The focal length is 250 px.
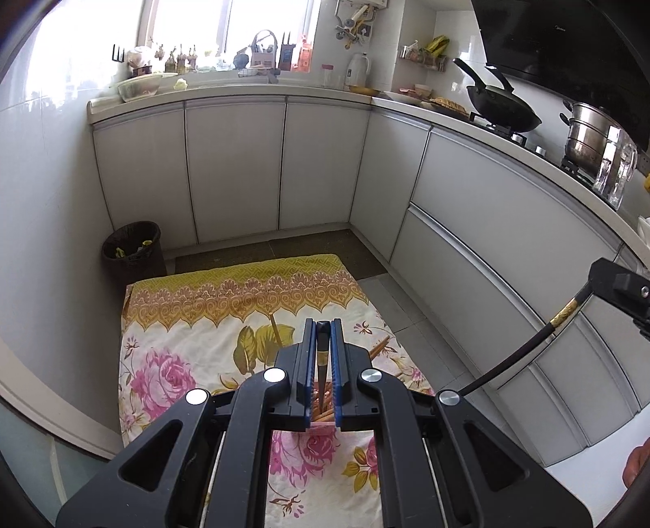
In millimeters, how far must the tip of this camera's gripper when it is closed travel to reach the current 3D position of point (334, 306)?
478

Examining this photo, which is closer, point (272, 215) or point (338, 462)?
point (338, 462)

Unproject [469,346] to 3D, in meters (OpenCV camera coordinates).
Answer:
(0.523, 0.293, 0.773)

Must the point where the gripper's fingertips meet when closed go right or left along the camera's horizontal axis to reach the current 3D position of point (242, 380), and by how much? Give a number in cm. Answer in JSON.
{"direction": "left", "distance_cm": 15.8}

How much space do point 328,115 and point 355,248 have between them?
27.64 inches

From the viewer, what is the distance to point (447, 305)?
853mm

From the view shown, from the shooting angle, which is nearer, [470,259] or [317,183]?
[470,259]

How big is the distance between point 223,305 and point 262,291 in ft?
0.341

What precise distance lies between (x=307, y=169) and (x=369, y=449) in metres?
1.068

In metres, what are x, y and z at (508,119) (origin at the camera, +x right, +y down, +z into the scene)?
(0.661, -0.529, 0.603)

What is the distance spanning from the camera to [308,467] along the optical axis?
315 mm

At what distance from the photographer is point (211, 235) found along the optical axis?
1.080 m

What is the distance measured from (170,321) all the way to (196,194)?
642 millimetres

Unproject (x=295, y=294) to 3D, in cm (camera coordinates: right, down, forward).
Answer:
(-7.3, 7.1, 61.2)

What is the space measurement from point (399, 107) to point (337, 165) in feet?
1.381

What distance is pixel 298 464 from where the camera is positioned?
318mm

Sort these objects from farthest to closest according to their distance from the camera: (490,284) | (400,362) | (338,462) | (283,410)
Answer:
(490,284) → (400,362) → (338,462) → (283,410)

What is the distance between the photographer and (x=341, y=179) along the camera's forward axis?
1.193m

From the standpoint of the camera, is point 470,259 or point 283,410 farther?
point 470,259

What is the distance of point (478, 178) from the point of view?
0.630 meters

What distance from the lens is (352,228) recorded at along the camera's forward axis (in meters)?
1.418

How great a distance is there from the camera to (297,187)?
1125mm

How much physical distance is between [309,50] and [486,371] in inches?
72.97

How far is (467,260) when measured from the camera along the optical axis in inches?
29.10

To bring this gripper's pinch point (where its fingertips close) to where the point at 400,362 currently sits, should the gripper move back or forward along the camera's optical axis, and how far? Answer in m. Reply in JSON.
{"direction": "forward", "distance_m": 0.370}

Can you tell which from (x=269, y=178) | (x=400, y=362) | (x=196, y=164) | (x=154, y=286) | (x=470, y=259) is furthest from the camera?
(x=269, y=178)

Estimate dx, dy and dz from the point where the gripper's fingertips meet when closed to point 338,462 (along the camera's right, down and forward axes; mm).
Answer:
(22, 297, 195)
